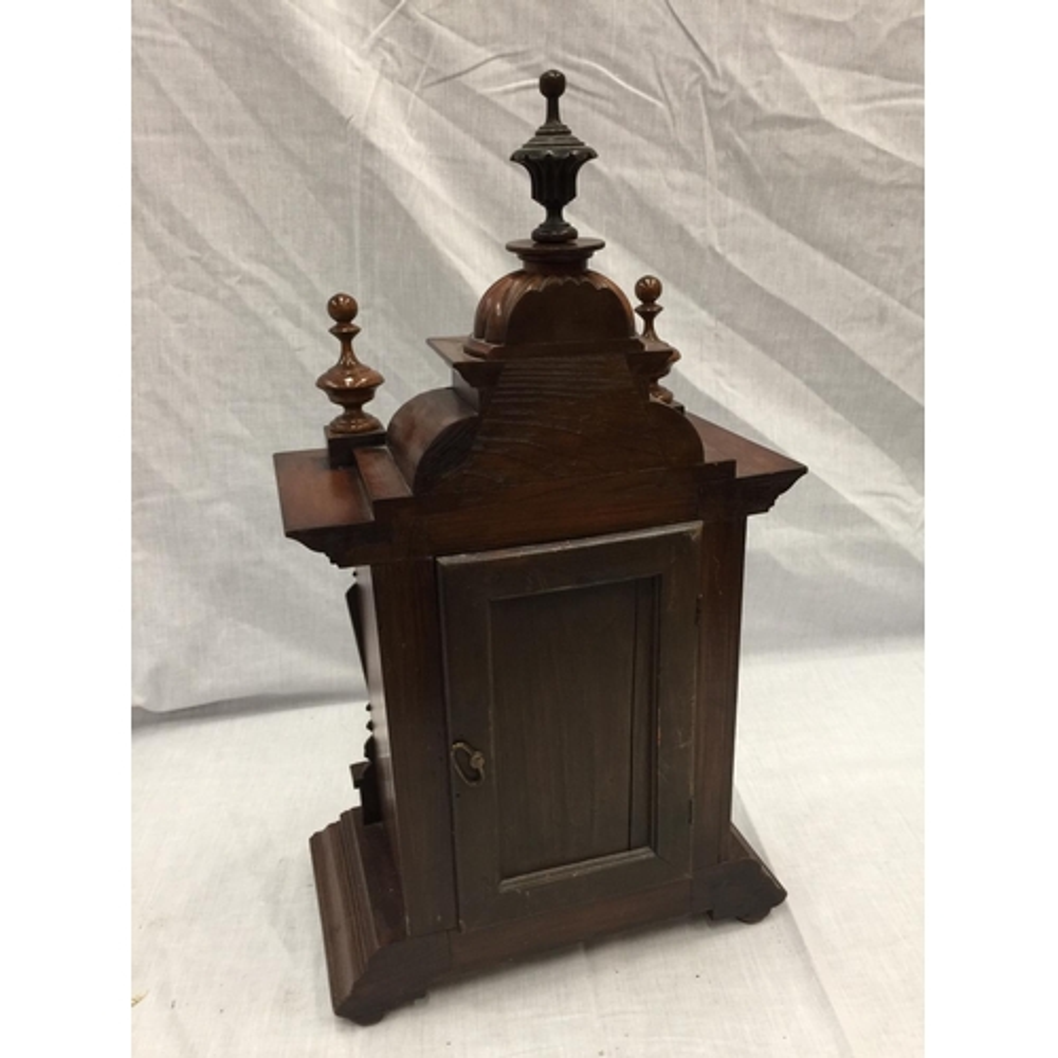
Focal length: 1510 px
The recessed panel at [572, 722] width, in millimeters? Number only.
77
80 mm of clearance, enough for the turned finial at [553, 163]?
yep
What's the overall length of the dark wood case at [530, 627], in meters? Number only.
0.425
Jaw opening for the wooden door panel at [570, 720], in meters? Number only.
0.117
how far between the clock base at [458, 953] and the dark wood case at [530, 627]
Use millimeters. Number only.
179
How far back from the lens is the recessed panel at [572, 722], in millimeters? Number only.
742
